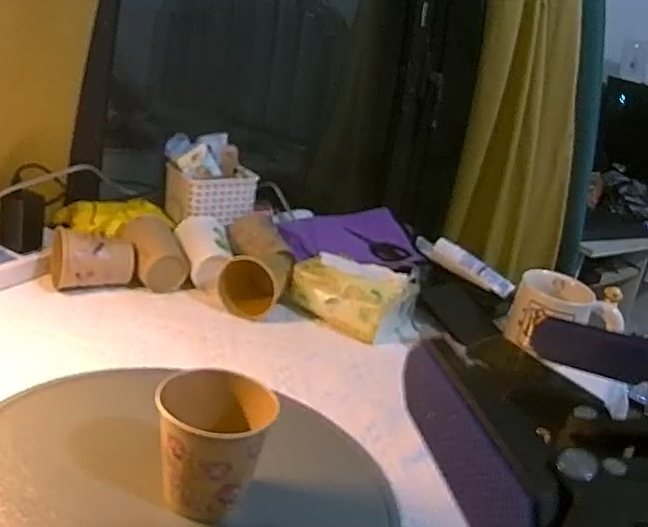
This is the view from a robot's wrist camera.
Which sits in front relative to the camera, the surface at (x=363, y=423) or the cup at (x=215, y=445)?
cup at (x=215, y=445)
Ranking the surface at (x=307, y=321) and the surface at (x=294, y=46) by distance from the camera, which comes out farther?
surface at (x=294, y=46)
Find the real distance, not the image one, between the cup at (x=215, y=445) and the surface at (x=350, y=373). In inches, please. Just the number.
10.8
Which has the lower depth value, the surface at (x=138, y=249) or the surface at (x=297, y=36)?
surface at (x=138, y=249)
